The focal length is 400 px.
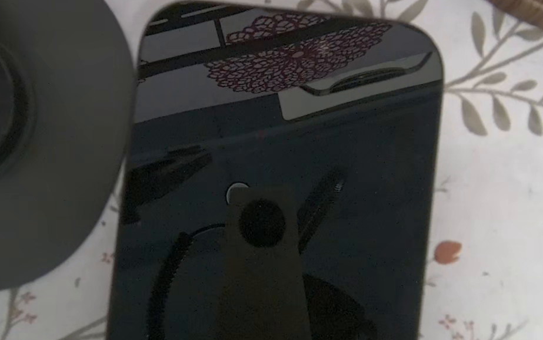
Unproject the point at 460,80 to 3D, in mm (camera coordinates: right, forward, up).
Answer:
(48, 107, 21)

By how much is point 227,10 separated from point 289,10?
16mm

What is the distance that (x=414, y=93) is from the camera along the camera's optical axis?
10.2 centimetres

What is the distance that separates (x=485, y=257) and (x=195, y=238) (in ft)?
0.239

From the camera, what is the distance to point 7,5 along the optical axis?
10.1cm

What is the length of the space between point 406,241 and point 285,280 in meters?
0.031

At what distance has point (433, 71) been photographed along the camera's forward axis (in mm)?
103

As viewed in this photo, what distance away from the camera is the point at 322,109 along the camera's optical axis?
0.099m

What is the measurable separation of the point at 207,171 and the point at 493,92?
0.075m

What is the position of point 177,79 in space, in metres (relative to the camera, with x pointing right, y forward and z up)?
(-0.024, 0.100, 0.021)

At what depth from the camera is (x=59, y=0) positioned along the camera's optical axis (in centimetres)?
10.3

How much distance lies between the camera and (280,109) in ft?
0.325

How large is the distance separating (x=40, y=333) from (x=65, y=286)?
1.2 cm

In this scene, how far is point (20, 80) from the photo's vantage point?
0.098 m

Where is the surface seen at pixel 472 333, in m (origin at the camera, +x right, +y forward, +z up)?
(0.050, 0.098, -0.039)

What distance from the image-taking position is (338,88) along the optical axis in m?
0.101

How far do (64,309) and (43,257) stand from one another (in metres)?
0.013

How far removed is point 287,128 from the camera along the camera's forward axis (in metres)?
0.098
